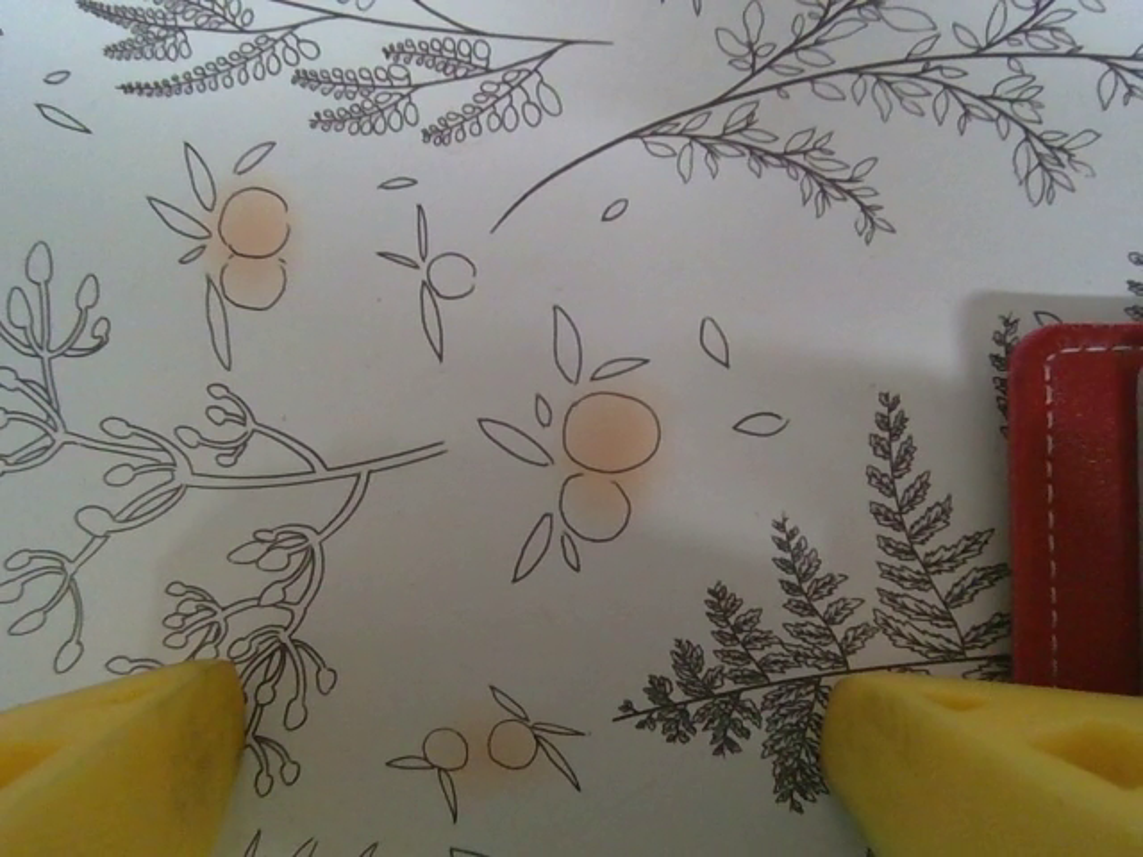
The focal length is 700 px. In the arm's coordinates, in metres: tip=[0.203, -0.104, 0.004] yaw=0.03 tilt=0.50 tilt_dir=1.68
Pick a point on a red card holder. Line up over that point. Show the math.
Red card holder: at (1074, 447)
Going straight down, the gripper lands at: (590, 684)
Offset right in the image ≈ 0.059 m
Offset up in the image ≈ 0.031 m
Image right, in the arm's axes = (cos(yaw), sin(yaw)) = (cos(0.03), sin(0.03)) = (1.000, 0.030)
Image up, in the arm's axes = (-sin(yaw), cos(yaw)) = (-0.030, 1.000)
Move = offset right * image right + offset up * image up = 0.059 * (1.000, 0.030) + 0.031 * (-0.030, 1.000) = (0.058, 0.033) m
Goal = tip + move = (0.203, -0.104) + (0.058, 0.033) = (0.261, -0.071) m
Distance to move = sqrt(0.058^2 + 0.033^2) = 0.067 m
Lined up already (within 0.02 m)? 0.067 >= 0.02, so no
